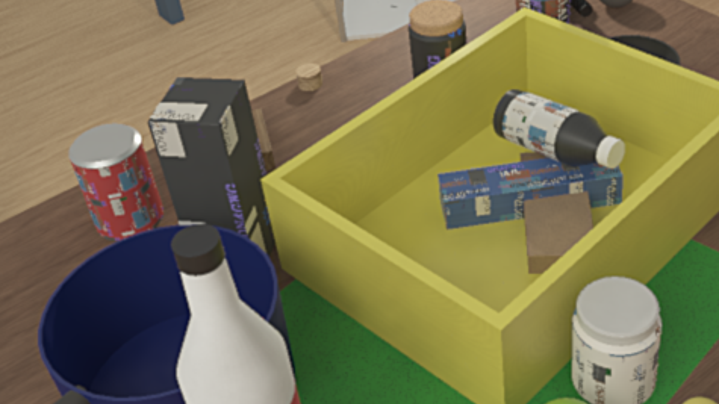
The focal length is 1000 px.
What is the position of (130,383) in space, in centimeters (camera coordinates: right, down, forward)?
(-20.9, 16.7, 94.8)

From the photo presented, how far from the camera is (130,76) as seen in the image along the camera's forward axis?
105.12 inches

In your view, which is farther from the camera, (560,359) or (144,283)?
(144,283)

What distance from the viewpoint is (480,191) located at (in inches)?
40.57

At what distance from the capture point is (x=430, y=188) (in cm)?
110.7

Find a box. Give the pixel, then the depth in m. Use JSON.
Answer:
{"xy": [212, 156], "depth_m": 0.933}

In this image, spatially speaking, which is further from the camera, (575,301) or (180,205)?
(180,205)

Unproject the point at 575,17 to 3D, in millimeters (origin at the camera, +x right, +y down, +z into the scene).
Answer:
(299, -255, 1348)

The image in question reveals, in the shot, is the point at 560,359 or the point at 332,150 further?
the point at 332,150

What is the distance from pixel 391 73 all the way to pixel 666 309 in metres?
0.52

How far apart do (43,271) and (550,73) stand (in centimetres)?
60.6

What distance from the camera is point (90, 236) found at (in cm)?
112.1

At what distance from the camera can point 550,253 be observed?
3.184 feet

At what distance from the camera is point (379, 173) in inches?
42.13

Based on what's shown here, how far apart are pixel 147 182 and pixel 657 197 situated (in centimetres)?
53.2

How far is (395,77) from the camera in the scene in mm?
1287

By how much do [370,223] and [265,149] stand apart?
0.17 metres

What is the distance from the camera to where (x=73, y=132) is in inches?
98.54
